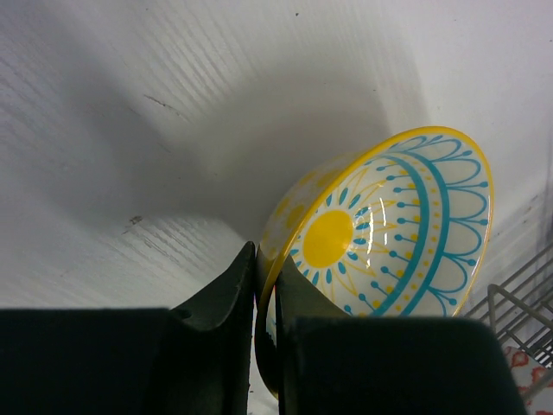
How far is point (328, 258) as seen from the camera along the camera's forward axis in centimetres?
17.5

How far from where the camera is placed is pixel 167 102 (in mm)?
122

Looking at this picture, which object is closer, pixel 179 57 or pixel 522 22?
pixel 179 57

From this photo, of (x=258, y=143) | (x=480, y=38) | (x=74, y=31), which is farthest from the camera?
(x=480, y=38)

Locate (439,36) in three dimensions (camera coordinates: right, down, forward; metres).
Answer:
(0.076, -0.084, 0.161)

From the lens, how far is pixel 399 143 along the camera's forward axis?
124 mm

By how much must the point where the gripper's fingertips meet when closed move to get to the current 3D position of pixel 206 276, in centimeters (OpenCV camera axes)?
(-2.9, 0.9, 2.0)

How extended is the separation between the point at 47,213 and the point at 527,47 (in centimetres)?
25.6

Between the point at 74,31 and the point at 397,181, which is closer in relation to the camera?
the point at 74,31

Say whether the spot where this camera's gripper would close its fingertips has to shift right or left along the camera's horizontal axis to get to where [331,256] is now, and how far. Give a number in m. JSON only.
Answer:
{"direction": "right", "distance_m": 0.034}

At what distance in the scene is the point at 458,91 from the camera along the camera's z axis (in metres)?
0.18

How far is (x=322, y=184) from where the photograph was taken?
11.0 cm

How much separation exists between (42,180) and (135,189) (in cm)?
3.0

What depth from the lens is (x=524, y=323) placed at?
0.40m

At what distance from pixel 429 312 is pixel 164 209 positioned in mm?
138

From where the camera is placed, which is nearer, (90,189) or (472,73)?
(90,189)

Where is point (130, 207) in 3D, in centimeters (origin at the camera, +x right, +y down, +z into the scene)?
(-6.1, -0.1, 13.5)

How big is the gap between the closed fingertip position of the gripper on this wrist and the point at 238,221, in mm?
26

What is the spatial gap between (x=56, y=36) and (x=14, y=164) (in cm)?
4.4

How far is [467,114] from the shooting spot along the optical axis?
19.6cm

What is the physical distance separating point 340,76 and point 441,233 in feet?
0.30

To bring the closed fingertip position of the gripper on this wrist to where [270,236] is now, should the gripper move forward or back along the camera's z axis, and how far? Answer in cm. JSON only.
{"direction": "back", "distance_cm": 2.9}

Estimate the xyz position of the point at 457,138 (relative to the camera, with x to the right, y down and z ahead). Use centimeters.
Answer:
(6.7, -2.7, 12.9)

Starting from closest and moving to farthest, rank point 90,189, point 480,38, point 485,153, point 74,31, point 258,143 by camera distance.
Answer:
point 74,31
point 90,189
point 258,143
point 480,38
point 485,153

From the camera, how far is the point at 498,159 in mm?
233

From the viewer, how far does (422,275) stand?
0.17m

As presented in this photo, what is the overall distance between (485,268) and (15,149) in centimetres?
34.3
